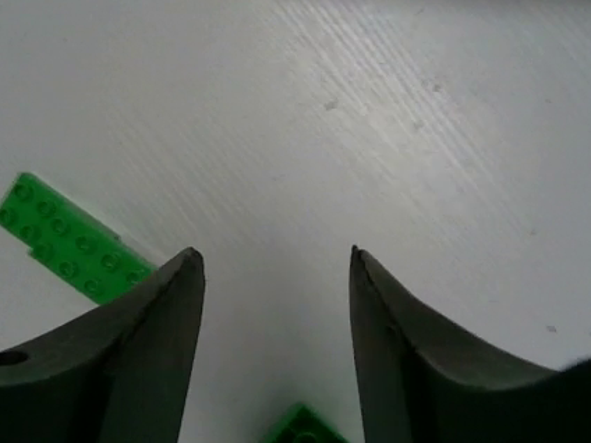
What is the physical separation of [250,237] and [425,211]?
9.5cm

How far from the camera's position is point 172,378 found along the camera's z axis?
11.5cm

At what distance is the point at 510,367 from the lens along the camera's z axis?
0.242ft

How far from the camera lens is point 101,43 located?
297 mm

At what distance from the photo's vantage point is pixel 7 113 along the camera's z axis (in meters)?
0.30

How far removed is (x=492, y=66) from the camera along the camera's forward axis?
28.1 cm

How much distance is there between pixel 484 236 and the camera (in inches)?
11.27

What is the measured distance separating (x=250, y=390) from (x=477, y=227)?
0.15 metres

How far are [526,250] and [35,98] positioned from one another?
0.918 ft

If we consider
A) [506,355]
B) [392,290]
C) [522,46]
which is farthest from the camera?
[522,46]

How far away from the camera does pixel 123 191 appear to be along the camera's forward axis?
0.30 meters

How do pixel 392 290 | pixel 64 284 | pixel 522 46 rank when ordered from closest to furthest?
pixel 392 290, pixel 522 46, pixel 64 284

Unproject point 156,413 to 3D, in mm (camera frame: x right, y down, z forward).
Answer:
(-26, 36, 103)

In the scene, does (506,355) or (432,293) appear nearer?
(506,355)

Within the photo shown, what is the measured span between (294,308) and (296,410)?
0.05 m

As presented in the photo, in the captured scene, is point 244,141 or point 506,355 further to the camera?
point 244,141

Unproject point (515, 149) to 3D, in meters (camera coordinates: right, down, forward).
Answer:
(0.115, -0.038, 0.282)

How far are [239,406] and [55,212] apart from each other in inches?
5.69

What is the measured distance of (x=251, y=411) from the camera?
30.2cm

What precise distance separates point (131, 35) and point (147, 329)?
0.24 metres

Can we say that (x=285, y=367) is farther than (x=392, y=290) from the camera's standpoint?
Yes

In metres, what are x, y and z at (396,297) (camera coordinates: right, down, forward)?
(0.020, 0.015, 0.107)

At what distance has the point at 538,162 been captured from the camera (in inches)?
11.10
